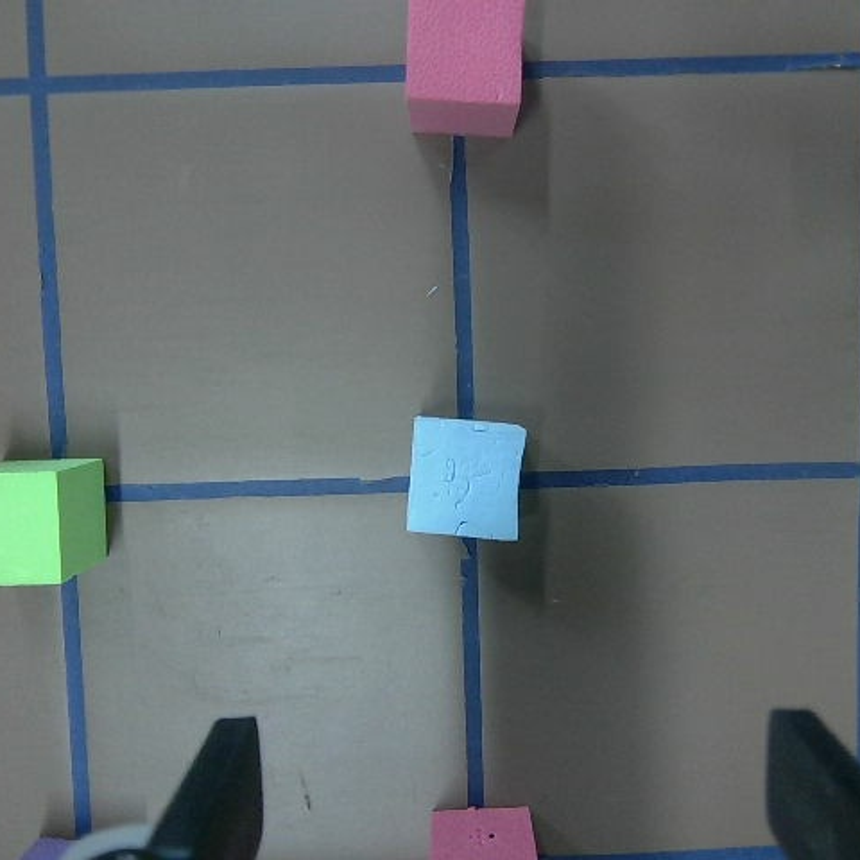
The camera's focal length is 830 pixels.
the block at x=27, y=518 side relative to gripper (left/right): left
